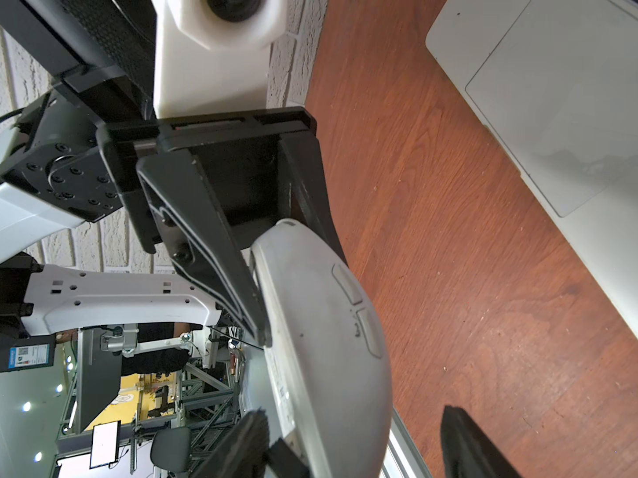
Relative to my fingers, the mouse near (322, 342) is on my left.
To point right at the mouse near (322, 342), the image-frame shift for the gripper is up.
